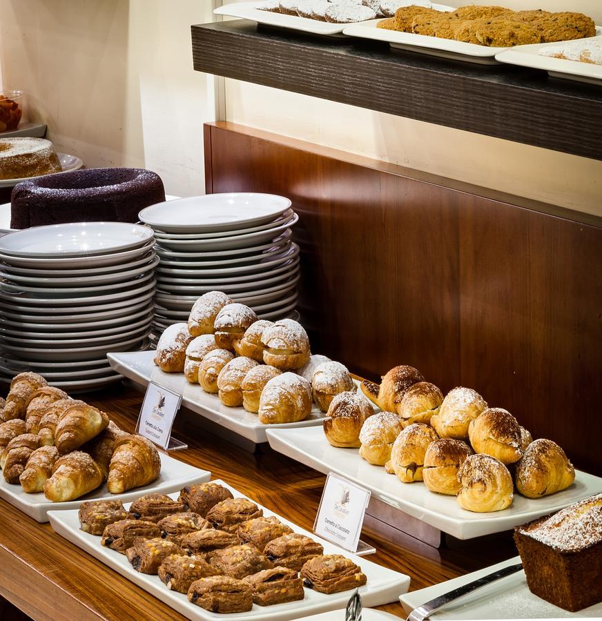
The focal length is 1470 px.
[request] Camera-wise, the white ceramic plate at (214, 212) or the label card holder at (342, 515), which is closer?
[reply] label card holder
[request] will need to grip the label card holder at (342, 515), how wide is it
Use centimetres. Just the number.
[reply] 5
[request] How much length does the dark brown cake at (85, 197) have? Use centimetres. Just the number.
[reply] 22
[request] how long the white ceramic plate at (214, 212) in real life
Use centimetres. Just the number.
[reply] 22
